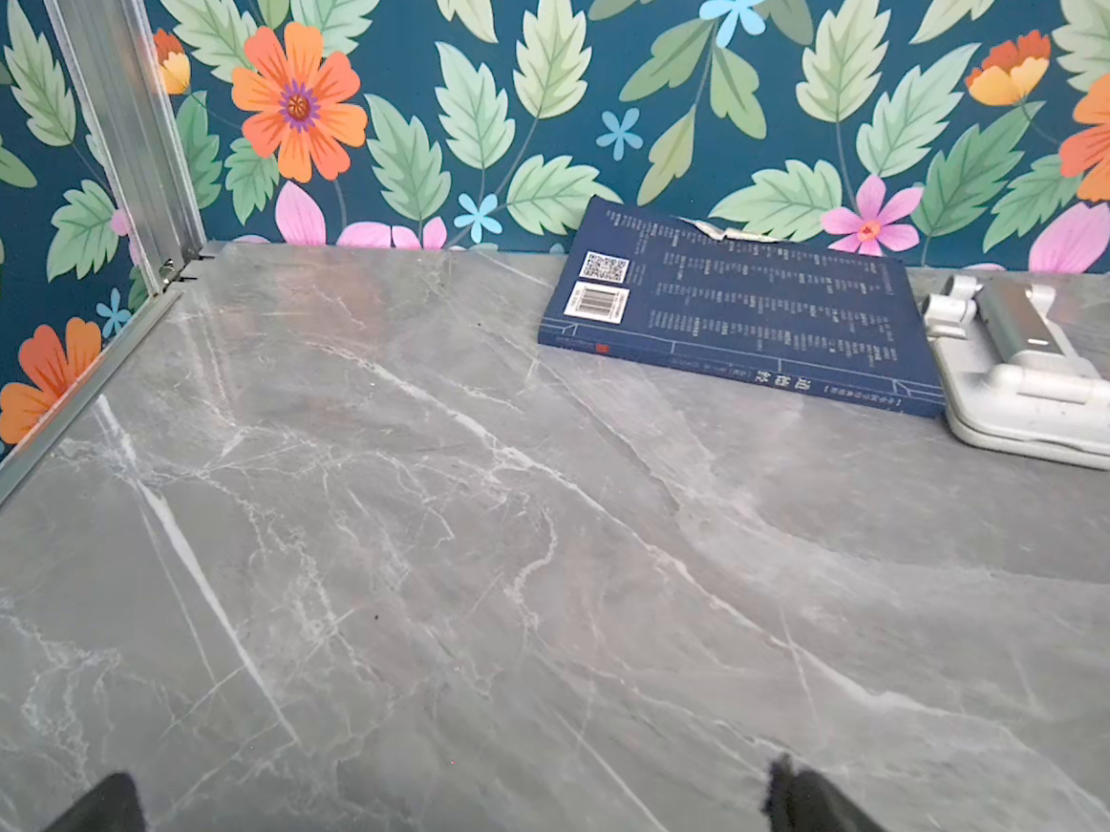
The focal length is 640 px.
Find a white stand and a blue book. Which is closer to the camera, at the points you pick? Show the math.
White stand: at (1035, 403), depth ≈ 26.7 cm
Blue book: at (780, 315), depth ≈ 33.1 cm
Comparison: 26.7 < 33.1
Answer: white stand
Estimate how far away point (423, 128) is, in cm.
41.4
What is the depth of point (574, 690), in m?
0.200
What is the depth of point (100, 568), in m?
0.239
